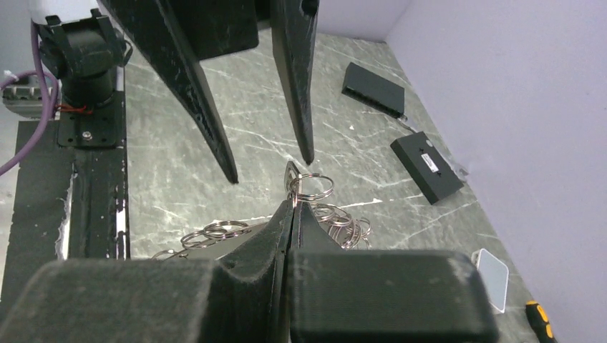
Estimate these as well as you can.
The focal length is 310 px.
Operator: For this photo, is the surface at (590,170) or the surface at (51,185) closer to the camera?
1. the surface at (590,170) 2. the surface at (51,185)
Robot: 2
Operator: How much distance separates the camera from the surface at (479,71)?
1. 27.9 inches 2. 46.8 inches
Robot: 1
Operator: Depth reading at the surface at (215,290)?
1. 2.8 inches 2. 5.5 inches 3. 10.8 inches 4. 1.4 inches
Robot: 4
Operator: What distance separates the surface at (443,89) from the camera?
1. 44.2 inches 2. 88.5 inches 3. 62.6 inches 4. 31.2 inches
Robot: 4
